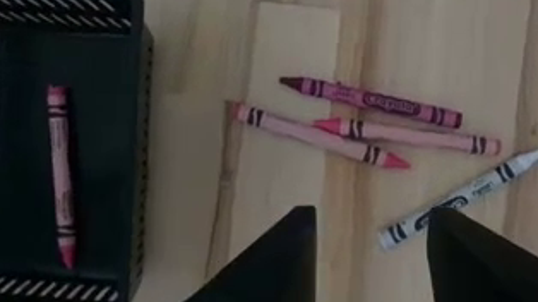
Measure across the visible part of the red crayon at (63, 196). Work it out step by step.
Real size ≈ 9.3 cm
Opposite edges: (55, 86), (69, 269)
Apparent size = √((69 - 55)² + (269 - 86)²) = 184 px
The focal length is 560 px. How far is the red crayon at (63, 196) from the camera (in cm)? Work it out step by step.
Distance from the camera = focal length · real size / apparent size = 560 · 9.3 / 184 = 28.3 cm
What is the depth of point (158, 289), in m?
0.288
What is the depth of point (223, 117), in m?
0.283
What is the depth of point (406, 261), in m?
0.282
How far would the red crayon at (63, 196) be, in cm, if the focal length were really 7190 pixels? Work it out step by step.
Distance from the camera = focal length · real size / apparent size = 7190 · 9.3 / 184 = 363.4 cm
